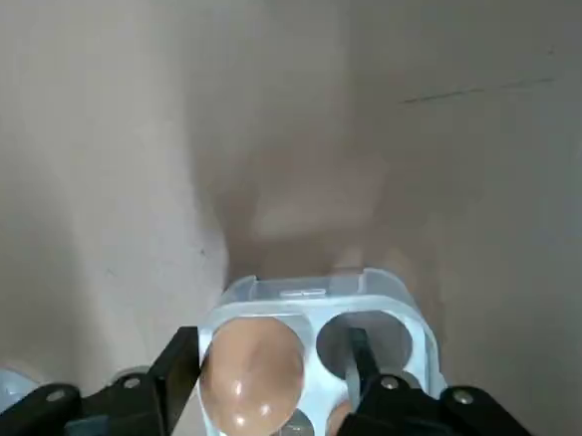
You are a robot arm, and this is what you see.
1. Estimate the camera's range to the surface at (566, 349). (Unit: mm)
The surface at (566, 349) has a depth from the camera of 186mm.
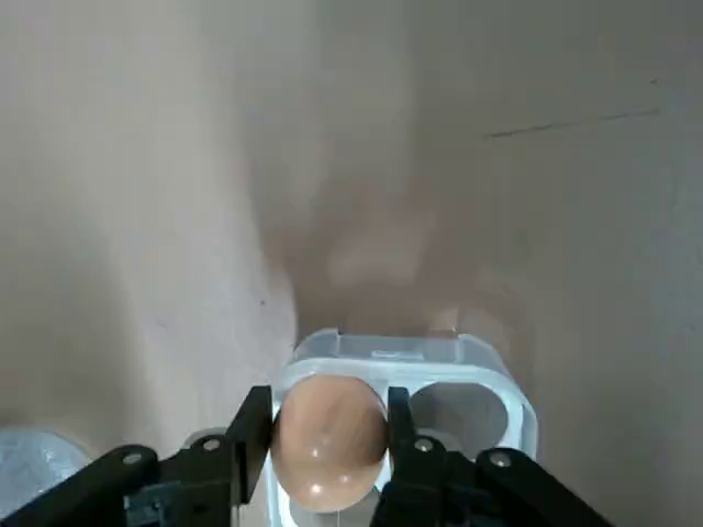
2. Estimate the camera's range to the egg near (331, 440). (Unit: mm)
The egg near (331, 440) has a depth from the camera of 136mm.
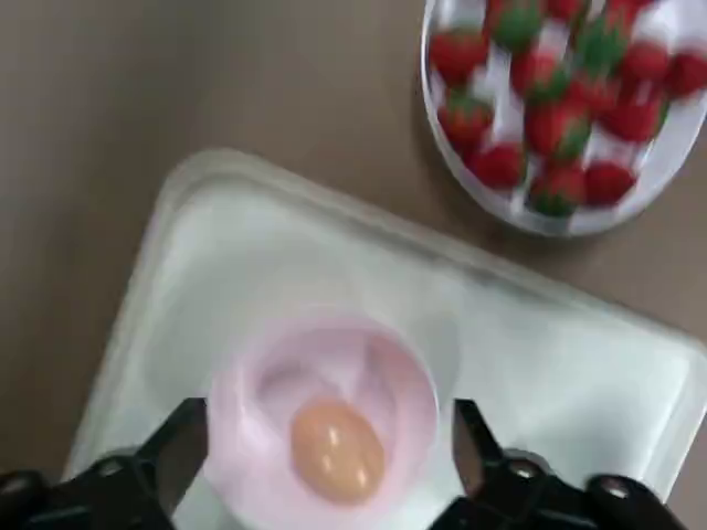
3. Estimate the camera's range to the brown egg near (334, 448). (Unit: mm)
The brown egg near (334, 448) has a depth from the camera of 226mm.
